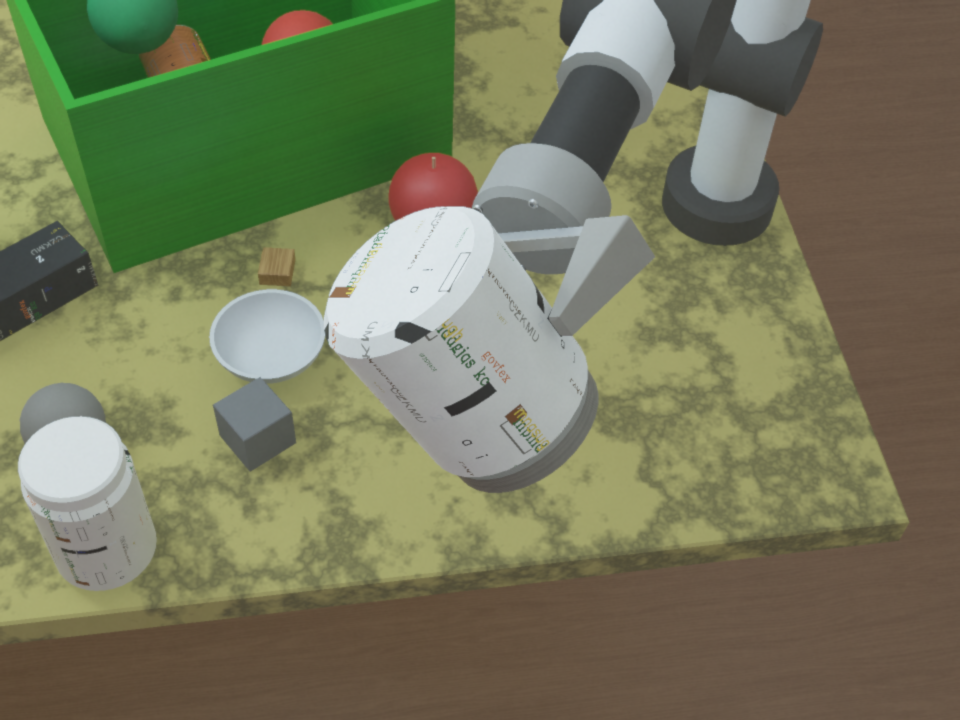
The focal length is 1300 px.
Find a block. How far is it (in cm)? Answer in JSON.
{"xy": [276, 266], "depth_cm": 101.8}
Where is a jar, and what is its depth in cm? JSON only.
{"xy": [87, 503], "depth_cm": 77.6}
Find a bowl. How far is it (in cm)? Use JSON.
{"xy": [267, 335], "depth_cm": 98.9}
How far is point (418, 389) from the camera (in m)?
0.550
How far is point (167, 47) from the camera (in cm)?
105.7
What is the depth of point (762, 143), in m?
1.008
